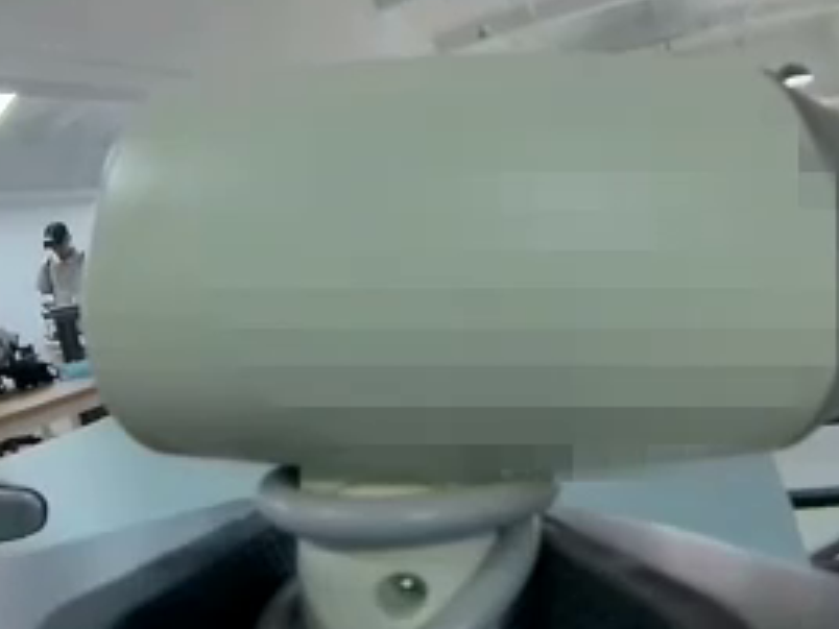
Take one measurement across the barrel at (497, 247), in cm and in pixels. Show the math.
True size ≈ 6.4 cm
Edges: (497, 57), (497, 480)
Apparent size = 480 - 57 = 423 px
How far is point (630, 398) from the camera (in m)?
0.062
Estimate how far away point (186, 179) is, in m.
0.062
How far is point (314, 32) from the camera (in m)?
4.184
